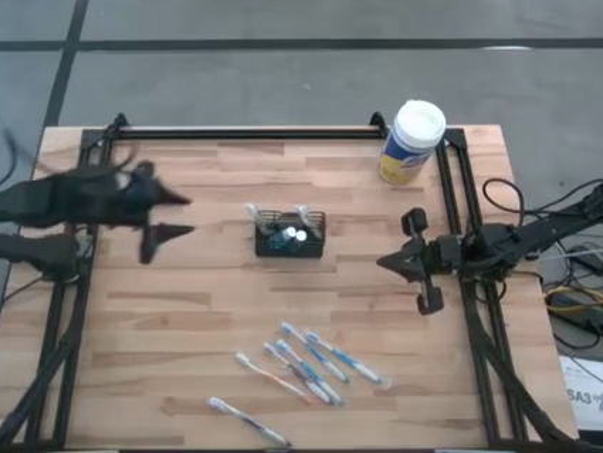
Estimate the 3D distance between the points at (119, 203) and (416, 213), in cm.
52.7
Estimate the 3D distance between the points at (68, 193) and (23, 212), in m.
0.076
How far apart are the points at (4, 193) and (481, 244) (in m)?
0.786
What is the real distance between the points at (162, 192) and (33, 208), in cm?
21.2
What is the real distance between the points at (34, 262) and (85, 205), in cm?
29.7
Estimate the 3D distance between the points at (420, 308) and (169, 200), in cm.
49.9
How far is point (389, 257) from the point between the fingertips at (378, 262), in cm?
2.1
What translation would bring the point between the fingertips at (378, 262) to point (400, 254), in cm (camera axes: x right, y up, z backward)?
4.1, 1.3, 0.2
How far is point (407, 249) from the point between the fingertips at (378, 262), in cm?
5.9
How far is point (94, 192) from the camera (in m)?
0.671
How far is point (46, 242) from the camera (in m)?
0.911
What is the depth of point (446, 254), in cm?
75.5
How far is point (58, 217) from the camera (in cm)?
69.8
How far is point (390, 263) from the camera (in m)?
0.809
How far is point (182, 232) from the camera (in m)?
0.804
